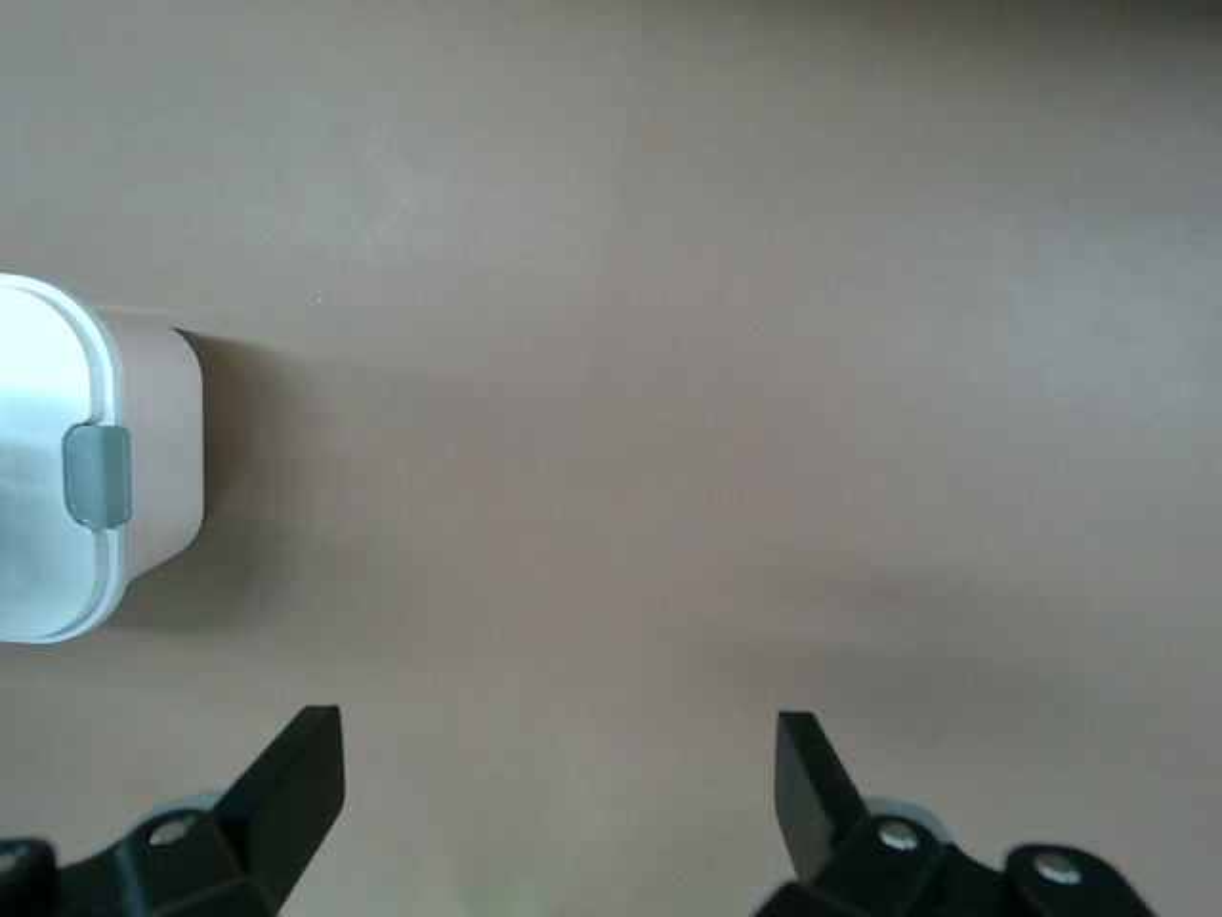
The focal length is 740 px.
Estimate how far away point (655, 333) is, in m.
0.580
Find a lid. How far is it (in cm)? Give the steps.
Location: (65, 449)
Opposite edges: (65, 295), (65, 637)
Size in the image = 637 − 295 = 342 px
Real size ≈ 21.7 cm
Distance from the camera = focal length × real size / size in the image = 740 × 21.7 / 342 = 47.0 cm
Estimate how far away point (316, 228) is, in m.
0.580
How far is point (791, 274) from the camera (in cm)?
56.9
